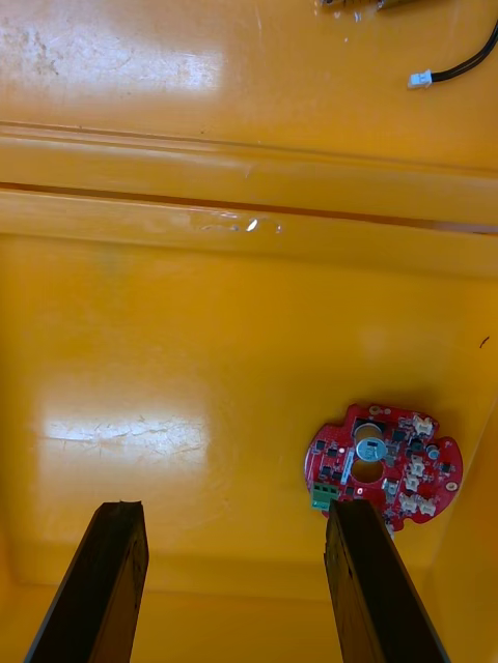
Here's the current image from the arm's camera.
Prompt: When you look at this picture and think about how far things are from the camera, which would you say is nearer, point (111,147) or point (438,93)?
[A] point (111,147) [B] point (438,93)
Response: [A] point (111,147)

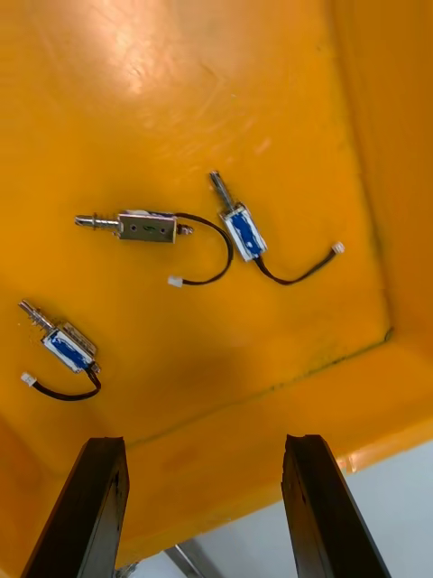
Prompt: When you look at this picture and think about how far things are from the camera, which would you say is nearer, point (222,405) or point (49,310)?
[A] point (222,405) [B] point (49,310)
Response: [B] point (49,310)

